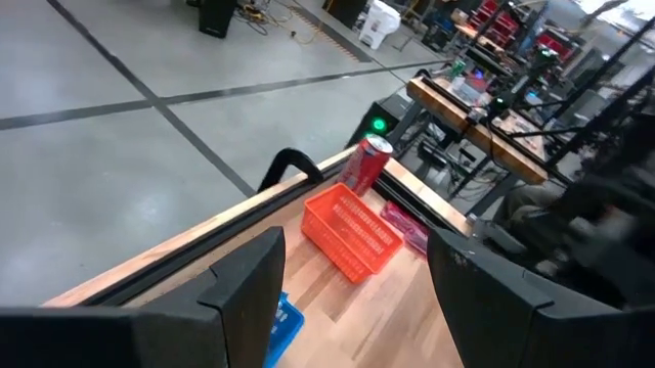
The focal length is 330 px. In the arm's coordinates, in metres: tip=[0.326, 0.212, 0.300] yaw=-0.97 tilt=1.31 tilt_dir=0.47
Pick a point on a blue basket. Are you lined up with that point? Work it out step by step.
Blue basket: pixel (290, 320)
Spot straight below the gripper: below the picture
Offset right in the picture ≈ 0.059 m
Offset up in the picture ≈ 0.130 m
Picture right, in the arm's axes = (cos(yaw), sin(yaw)) = (cos(-0.97), sin(-0.97)) = (0.565, -0.825)
Picture up, in the arm's axes = (-sin(yaw), cos(yaw)) = (0.825, 0.565)
Move = offset right × picture right + offset up × picture up = 0.059 × (0.565, -0.825) + 0.130 × (0.825, 0.565) = (0.141, 0.025) m
New position = tip + move = (0.326, 0.212) + (0.141, 0.025) = (0.467, 0.237) m
Distance to move = √(0.141² + 0.025²) = 0.143 m
Lined up (within 0.02 m)? 0.143 ≥ 0.02, so no
